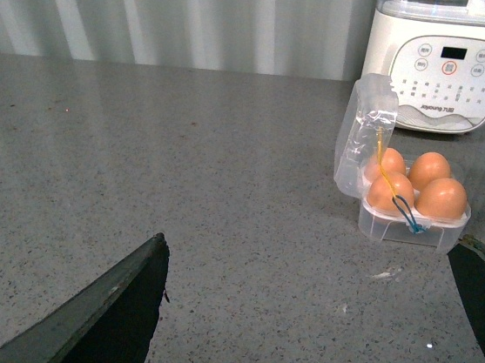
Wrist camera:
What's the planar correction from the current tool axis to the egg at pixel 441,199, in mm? Right 136 mm, then down 103 mm.
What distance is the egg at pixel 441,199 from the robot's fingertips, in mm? 245 mm.
